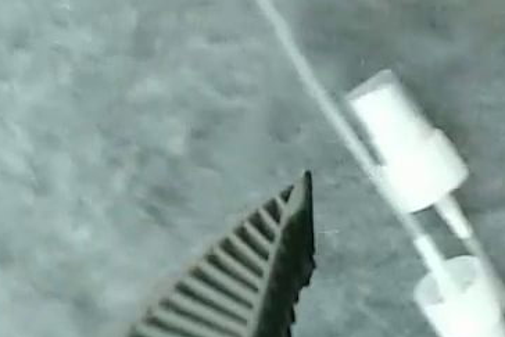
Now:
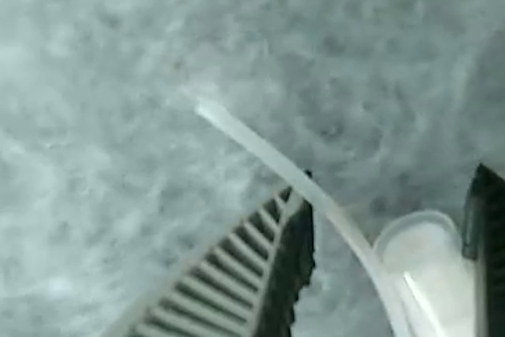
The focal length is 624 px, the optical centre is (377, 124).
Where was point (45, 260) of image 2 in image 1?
[65, 251]
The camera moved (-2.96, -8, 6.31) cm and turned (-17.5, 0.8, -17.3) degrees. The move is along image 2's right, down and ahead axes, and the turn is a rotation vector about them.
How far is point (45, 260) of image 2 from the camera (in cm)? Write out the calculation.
Same point in image 1: (65, 251)
Lens distortion: small
With the camera's turn undone = (65, 251) rotated by (17.5, -0.8, 17.3) degrees = (56, -40)
Parallax in y = -40 − 260 = -300 px
Pixels from centre = -40 − 124 = -164 px
Depth = (focal length × move down − pixels from centre × move ahead) ÷ parallax = (624 × (-8) − (-164) × 6.31) ÷ (-300) = (-4992 − (-1034.84)) ÷ (-300) = -3957.16 ÷ (-300) = 13.2 cm
